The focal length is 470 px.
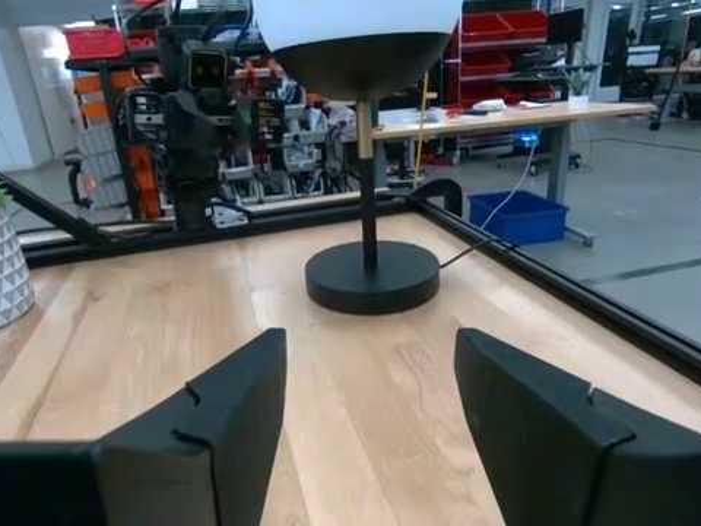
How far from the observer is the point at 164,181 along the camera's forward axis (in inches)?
26.70

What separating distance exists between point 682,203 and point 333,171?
263.8 centimetres

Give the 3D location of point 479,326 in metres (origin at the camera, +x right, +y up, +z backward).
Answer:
(0.119, -0.059, -0.447)

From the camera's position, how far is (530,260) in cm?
55.5

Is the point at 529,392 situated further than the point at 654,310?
No

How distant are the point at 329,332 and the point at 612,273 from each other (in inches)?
96.98

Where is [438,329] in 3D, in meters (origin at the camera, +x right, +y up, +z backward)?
(0.082, -0.062, -0.448)

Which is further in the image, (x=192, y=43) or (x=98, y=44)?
(x=98, y=44)

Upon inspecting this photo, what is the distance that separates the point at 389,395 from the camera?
0.362 meters

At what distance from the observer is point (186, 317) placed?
1.624 feet

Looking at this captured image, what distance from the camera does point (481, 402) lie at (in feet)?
0.306

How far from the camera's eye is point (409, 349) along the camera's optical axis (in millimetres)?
419

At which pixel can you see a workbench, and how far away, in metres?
(541,114), 2.629 metres

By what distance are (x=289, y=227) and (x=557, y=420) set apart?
27.59 inches

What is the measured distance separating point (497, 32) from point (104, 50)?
3143mm

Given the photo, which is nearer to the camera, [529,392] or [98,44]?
[529,392]

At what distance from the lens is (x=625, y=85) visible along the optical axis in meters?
5.441

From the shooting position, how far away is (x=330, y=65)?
411mm
